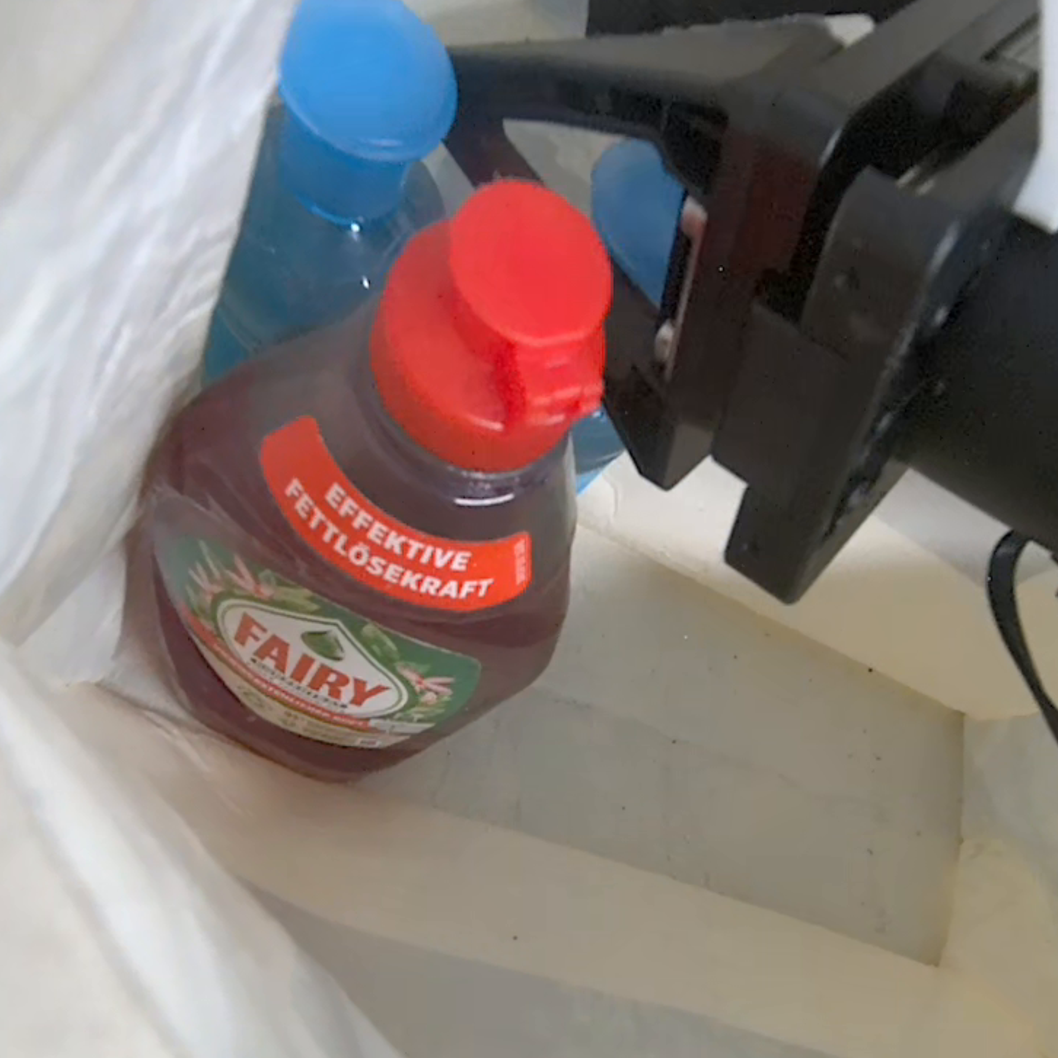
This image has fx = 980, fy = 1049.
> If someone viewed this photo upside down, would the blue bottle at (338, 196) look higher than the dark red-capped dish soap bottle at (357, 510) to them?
No.
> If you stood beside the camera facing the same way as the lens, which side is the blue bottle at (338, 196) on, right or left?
Left.
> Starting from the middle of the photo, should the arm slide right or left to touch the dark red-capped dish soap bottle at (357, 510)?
Left.
